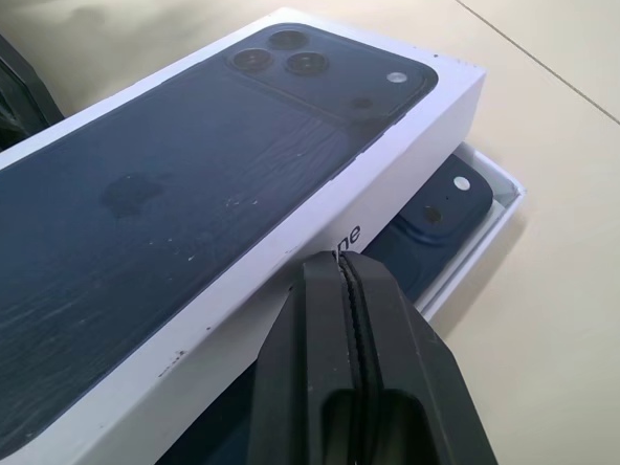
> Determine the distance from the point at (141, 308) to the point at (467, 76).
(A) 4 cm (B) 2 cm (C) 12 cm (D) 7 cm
C
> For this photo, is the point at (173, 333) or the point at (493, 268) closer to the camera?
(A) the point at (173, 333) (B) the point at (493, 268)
A
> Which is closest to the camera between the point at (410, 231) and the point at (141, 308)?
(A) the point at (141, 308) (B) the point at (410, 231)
A
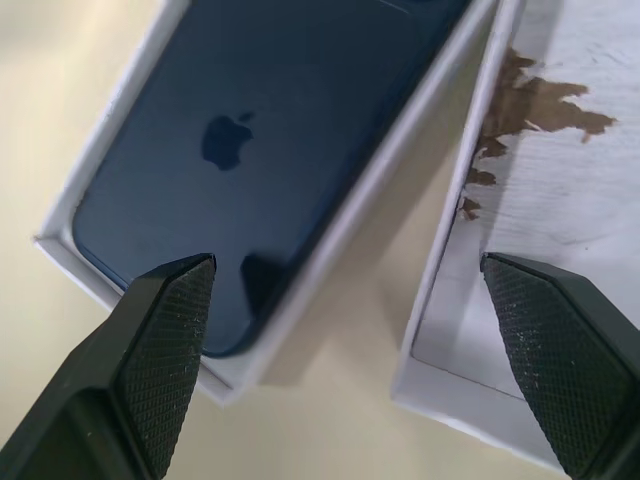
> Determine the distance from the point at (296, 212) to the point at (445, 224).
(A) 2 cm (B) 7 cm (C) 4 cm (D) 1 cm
C
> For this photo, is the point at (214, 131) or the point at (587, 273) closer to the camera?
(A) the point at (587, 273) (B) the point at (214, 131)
A
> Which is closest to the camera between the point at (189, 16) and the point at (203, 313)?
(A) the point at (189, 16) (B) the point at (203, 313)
B
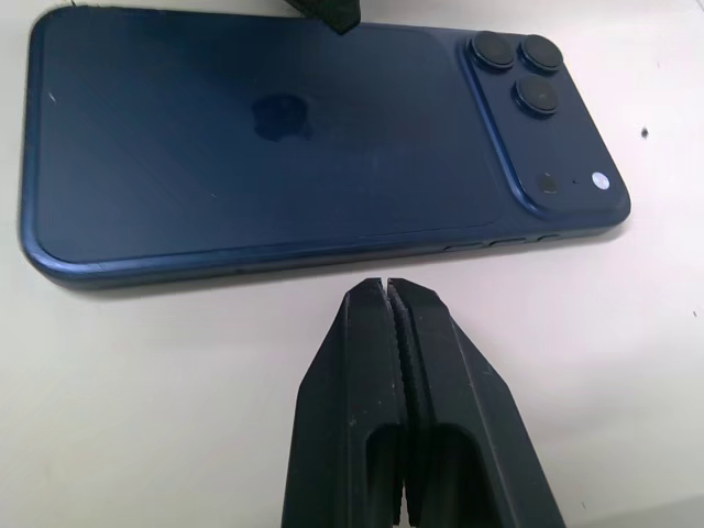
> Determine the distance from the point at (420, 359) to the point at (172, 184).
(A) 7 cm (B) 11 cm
A
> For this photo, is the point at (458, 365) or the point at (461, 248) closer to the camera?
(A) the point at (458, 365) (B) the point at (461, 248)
A
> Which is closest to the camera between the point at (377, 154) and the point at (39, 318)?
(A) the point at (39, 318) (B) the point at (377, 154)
A
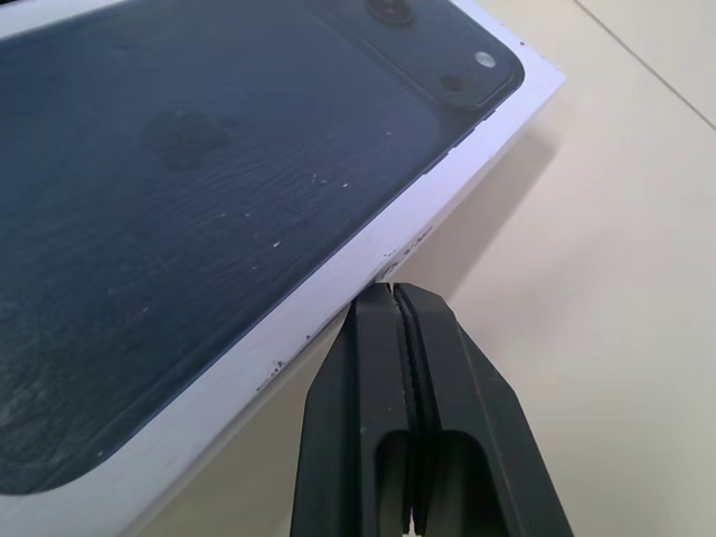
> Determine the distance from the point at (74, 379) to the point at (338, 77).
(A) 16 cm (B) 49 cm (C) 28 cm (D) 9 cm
D
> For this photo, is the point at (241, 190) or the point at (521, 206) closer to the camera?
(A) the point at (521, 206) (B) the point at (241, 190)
B
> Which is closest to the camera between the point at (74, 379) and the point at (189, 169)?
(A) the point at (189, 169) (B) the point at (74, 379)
B
